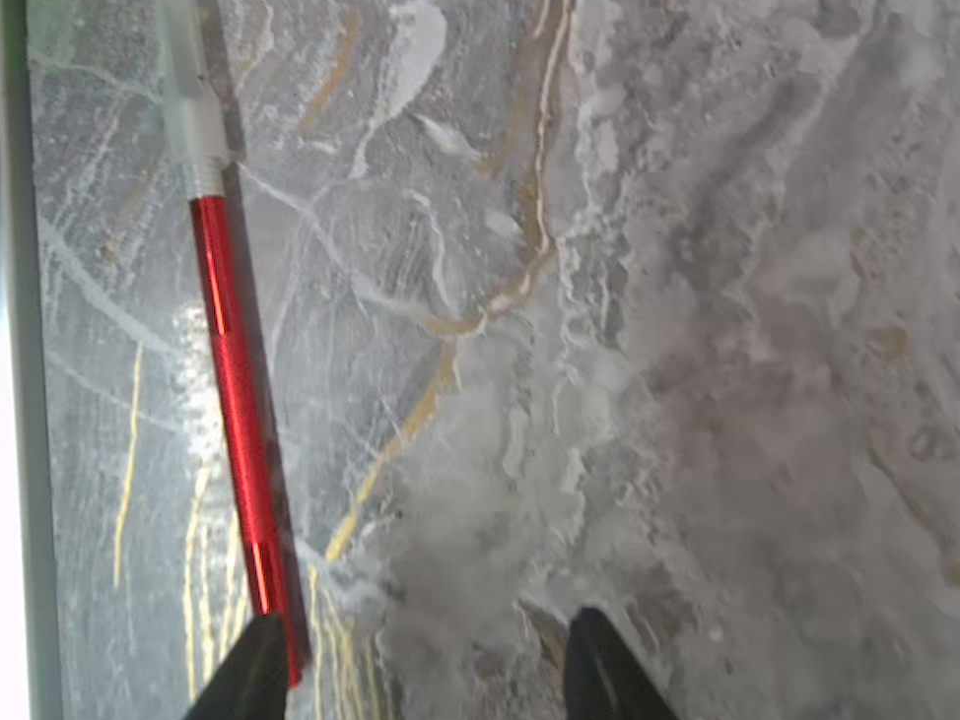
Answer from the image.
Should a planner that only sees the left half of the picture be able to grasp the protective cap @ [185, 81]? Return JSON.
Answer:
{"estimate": "yes"}
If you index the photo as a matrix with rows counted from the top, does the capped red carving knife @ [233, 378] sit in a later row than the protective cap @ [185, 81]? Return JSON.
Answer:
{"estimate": "yes"}
